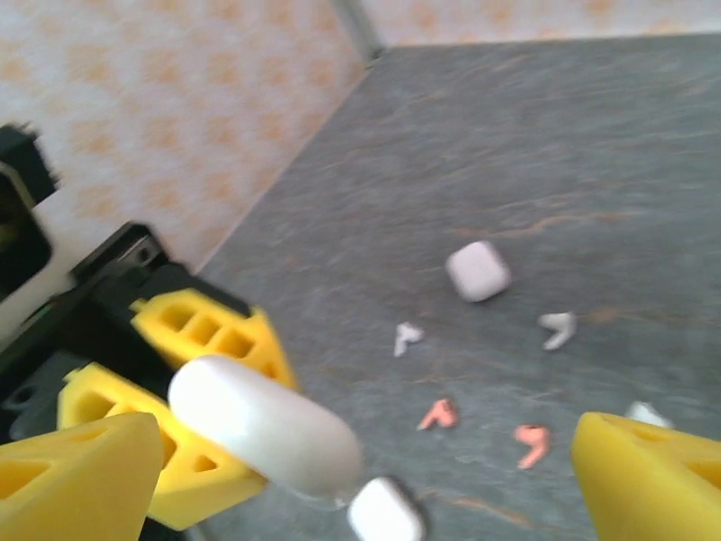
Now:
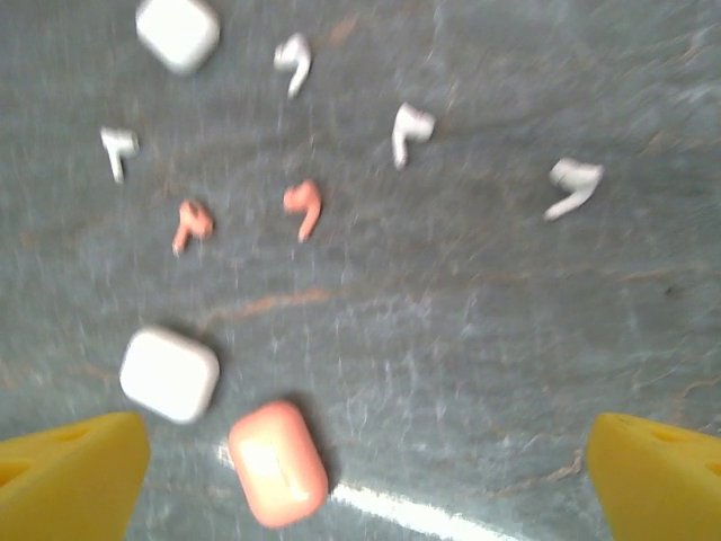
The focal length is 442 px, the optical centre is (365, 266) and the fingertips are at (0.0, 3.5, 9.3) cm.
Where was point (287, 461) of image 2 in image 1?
out of view
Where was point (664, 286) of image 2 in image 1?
out of view
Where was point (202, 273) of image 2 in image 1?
[433, 453]
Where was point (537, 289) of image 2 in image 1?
out of view
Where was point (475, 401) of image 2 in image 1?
out of view
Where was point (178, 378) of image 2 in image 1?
[390, 529]
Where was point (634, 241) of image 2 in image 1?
out of view
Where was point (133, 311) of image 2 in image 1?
[374, 456]
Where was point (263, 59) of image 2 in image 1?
[532, 312]
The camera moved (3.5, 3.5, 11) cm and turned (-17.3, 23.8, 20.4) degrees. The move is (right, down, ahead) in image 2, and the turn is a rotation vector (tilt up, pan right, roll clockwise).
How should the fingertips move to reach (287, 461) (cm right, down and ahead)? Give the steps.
Same point in image 1: out of view, so can't triangulate
Depth ≈ 22.6 cm
Right of the camera = (x - centre x) * depth / focal length = (287 - 365) * 22.6 / 442 = -4.0 cm
Down from the camera = (y - centre y) * depth / focal length = (461 - 266) * 22.6 / 442 = 10.0 cm
From the fingertips = (right, down, depth) - fingertips = (-4.0, 10.0, 22.6) - (0.0, 3.5, 9.3) = (-4.0, 6.5, 13.3) cm
Between the fingers? no
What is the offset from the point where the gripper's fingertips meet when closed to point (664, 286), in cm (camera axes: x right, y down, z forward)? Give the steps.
Same point in image 1: out of view, so can't triangulate
Depth ≈ 21.2 cm
Right of the camera ≈ 14.5 cm
Down from the camera ≈ 1.0 cm
From the fingertips = (right, down, depth) - fingertips = (14.5, 1.0, 21.2) - (0.0, 3.5, 9.3) = (14.5, -2.5, 11.9) cm
Between the fingers? no
